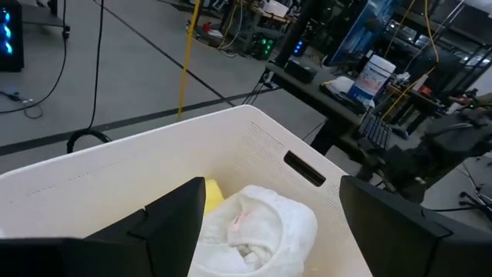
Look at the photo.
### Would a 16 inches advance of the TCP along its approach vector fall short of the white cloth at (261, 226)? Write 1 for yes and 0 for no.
0

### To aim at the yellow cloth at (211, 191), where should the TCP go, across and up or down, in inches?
3.0 inches to the left and 7.1 inches down to line up with the yellow cloth at (211, 191).

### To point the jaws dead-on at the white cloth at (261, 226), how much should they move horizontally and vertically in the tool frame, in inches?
In the gripper frame, pointing the fingers straight at the white cloth at (261, 226) calls for a shift of 0.3 inches to the right and 6.8 inches down.

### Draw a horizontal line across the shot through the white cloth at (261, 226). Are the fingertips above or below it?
In the shot, the fingertips are above the white cloth at (261, 226).

